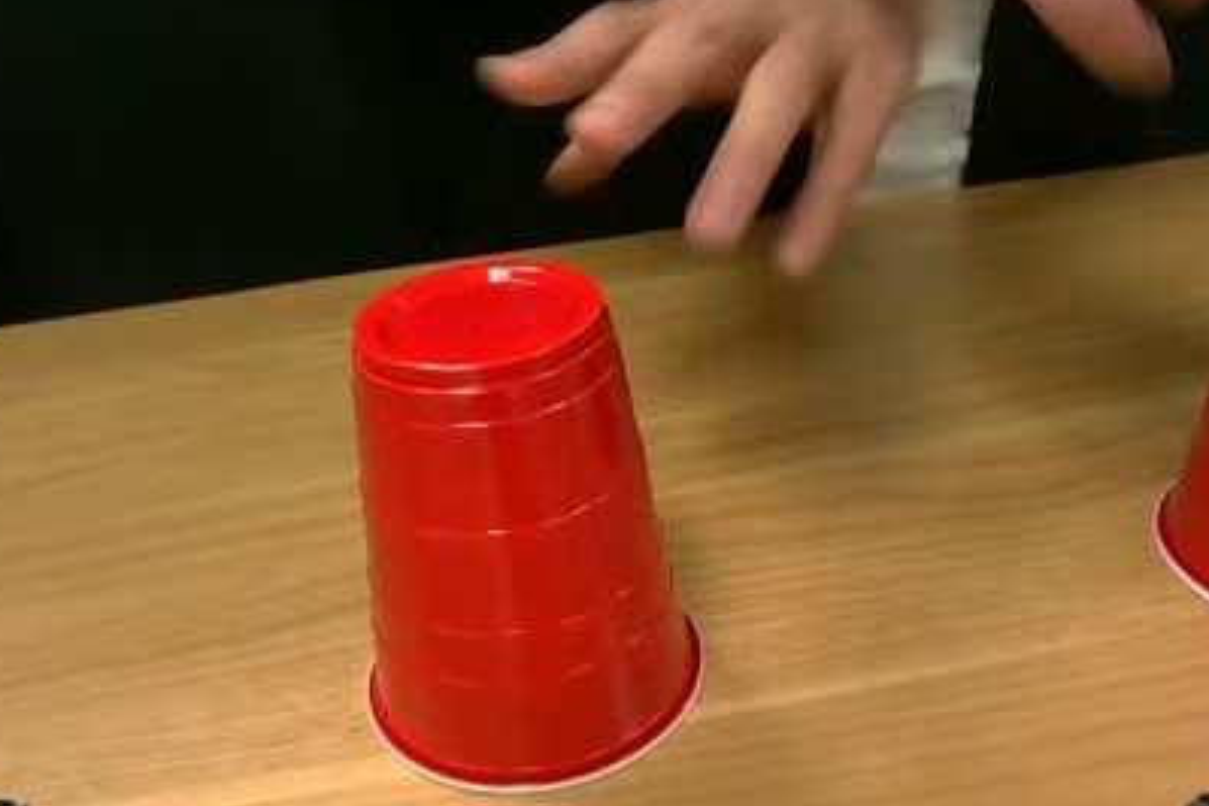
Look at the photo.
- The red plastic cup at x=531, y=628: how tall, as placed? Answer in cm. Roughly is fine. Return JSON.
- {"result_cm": 11}
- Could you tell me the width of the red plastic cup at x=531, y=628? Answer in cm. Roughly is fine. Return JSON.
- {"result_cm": 7}
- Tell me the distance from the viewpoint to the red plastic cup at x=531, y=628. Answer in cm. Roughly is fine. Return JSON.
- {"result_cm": 29}
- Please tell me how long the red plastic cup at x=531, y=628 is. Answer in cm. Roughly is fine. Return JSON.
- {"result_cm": 13}
